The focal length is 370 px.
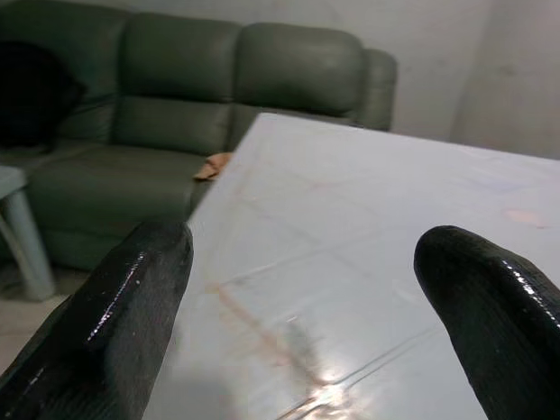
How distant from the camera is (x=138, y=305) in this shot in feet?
0.219

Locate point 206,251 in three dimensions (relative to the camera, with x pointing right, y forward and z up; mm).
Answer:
(-64, 317, -36)

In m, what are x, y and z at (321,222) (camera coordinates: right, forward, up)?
(0.044, 0.392, -0.013)

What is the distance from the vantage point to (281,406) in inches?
7.76

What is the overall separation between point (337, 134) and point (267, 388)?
715mm

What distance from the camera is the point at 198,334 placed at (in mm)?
234

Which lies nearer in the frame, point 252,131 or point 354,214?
point 354,214

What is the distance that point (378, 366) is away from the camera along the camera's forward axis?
9.02 inches

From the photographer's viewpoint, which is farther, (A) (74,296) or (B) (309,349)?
(B) (309,349)

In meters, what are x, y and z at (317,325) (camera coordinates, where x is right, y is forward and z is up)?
(0.026, 0.254, -0.080)

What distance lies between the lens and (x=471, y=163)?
2.705 ft

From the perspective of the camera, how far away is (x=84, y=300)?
0.063 meters

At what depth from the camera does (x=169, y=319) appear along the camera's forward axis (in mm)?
86

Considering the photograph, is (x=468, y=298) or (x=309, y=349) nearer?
(x=468, y=298)

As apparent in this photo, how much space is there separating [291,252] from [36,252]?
39.92 inches

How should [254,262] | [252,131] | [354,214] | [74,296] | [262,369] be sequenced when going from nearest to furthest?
1. [74,296]
2. [262,369]
3. [254,262]
4. [354,214]
5. [252,131]

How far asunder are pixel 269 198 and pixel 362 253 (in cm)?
13.5

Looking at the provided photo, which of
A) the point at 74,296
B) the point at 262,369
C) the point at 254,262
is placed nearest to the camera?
the point at 74,296

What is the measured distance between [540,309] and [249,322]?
0.679 feet

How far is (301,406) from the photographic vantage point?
19.8 cm

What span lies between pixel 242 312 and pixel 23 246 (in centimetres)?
102.2

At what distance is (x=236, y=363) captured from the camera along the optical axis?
0.219 metres

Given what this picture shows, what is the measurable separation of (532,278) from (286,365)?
0.586 feet
